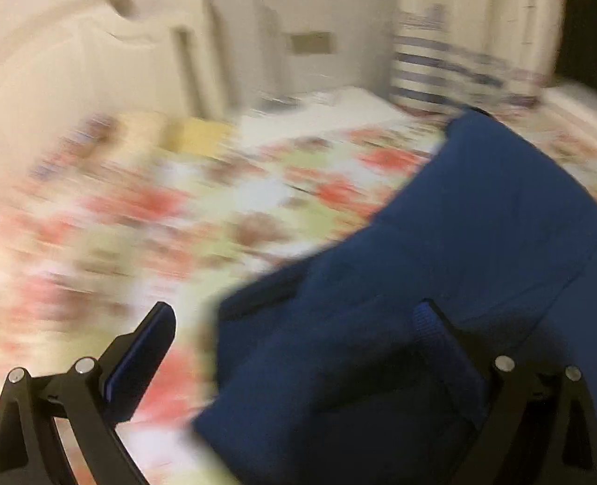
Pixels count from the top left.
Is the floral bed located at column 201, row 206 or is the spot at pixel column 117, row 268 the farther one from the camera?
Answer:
The floral bed located at column 201, row 206.
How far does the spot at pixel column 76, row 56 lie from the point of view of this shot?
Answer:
63.2 cm.
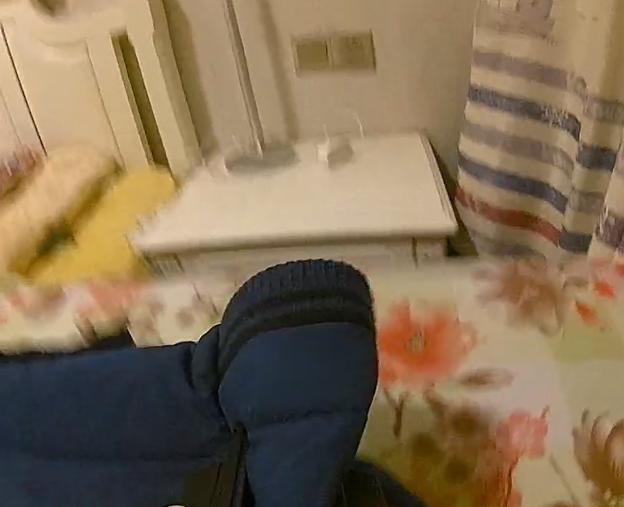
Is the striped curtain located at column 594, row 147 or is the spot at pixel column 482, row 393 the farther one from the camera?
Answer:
The striped curtain located at column 594, row 147.
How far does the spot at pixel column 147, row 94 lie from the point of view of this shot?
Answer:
94.7 cm.
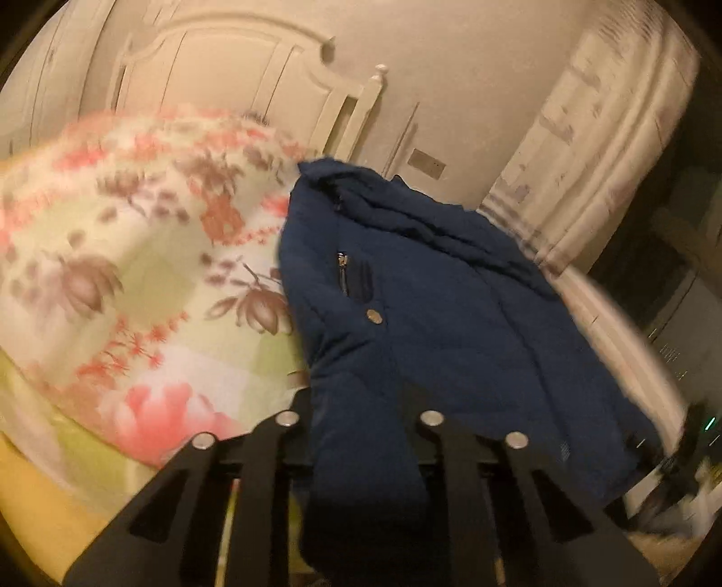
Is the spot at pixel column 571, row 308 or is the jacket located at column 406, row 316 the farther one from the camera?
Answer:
The spot at pixel column 571, row 308.
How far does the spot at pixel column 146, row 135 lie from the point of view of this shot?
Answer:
22.9 cm.
